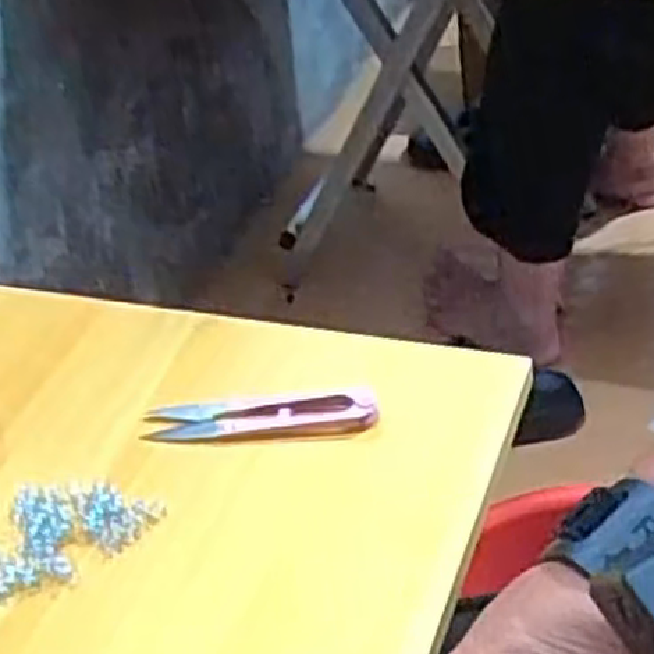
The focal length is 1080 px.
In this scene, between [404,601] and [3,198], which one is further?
[3,198]

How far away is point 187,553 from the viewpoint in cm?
44.7

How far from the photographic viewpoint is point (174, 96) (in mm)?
1498

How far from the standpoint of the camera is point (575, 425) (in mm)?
1182

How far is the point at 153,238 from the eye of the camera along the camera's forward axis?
4.179ft

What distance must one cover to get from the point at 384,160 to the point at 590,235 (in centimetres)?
36.9

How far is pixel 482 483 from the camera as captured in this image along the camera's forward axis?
1.481ft

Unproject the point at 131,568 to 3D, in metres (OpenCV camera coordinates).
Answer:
(-0.077, 0.097, 0.443)

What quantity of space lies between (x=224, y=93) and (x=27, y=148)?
20.19 inches

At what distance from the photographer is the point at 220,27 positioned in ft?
4.767

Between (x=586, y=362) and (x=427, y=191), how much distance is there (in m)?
0.420

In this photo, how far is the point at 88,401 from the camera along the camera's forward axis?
0.525 metres

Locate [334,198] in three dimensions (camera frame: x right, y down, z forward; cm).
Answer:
(1.4, -15.4, 136.6)

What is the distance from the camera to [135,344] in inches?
21.76

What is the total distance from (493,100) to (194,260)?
0.406 m

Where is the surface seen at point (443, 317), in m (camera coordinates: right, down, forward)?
(0.142, -0.010, 1.319)

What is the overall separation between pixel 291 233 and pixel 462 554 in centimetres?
96.6

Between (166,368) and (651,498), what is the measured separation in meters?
0.279

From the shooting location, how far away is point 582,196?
152.4cm
